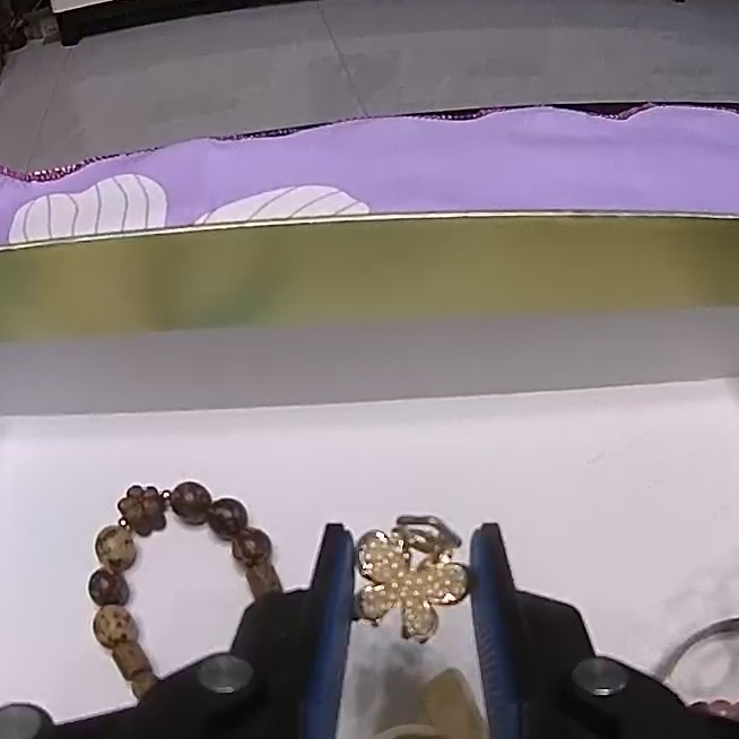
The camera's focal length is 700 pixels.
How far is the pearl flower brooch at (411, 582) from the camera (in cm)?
13.0
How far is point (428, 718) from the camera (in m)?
0.14
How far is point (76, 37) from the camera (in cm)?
139.4
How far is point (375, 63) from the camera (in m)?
1.32
